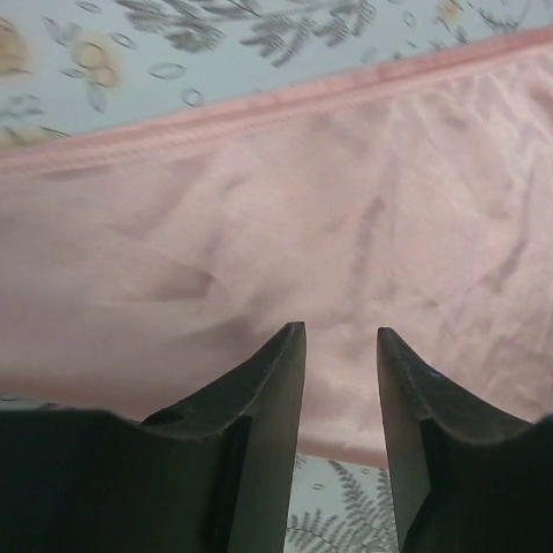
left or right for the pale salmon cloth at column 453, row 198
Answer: right
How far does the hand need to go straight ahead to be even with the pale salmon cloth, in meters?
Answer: 0.099 m
